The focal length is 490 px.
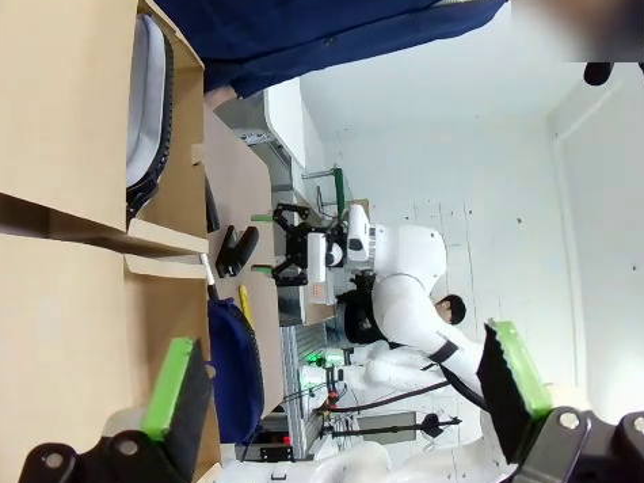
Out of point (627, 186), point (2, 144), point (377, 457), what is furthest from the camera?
point (627, 186)

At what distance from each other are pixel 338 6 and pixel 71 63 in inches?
20.61

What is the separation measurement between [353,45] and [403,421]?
2.354m

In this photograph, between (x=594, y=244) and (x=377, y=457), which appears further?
(x=594, y=244)

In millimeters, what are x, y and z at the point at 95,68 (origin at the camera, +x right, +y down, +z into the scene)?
(-174, -131, 334)

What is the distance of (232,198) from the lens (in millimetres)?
933

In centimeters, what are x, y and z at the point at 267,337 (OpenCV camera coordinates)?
(-12.0, 21.3, 107.8)

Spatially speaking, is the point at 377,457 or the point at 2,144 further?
the point at 377,457

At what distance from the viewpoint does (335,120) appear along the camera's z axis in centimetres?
369.7

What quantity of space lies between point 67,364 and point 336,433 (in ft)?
7.806

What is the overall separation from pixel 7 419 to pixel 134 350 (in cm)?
33.7

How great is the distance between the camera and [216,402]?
0.687 metres

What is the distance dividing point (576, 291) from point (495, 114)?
1.504 meters

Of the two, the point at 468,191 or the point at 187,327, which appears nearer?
the point at 187,327

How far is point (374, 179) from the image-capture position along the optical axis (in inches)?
148.91

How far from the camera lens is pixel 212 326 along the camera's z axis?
0.685 meters

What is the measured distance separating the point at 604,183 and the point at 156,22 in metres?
3.132

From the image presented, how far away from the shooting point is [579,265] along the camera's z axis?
10.809 ft

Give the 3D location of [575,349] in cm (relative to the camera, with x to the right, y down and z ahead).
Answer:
(189.2, 82.5, 329.2)

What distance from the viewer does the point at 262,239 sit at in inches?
43.76

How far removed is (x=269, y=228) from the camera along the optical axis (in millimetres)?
1180

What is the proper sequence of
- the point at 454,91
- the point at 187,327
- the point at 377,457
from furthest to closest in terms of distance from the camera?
the point at 454,91, the point at 377,457, the point at 187,327

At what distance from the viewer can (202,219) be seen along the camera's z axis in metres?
0.561
